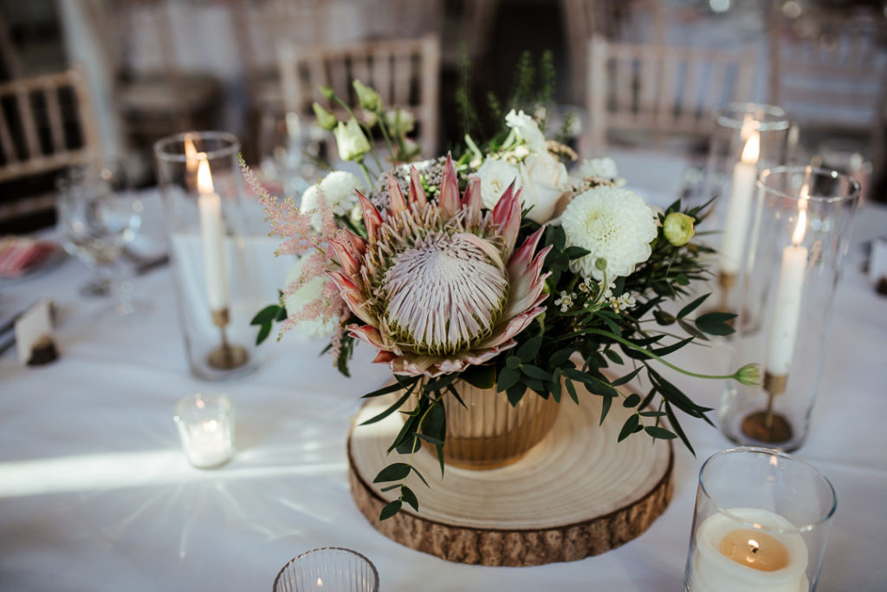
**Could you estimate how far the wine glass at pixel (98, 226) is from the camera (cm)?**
135.4 cm

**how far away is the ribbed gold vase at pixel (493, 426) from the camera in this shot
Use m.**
0.998 m

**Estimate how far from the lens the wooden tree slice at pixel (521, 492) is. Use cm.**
100.5 cm

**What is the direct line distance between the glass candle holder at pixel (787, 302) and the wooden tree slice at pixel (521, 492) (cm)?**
32.1 cm

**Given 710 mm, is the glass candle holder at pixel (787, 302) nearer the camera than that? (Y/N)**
N

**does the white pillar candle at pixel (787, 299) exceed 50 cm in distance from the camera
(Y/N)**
Y

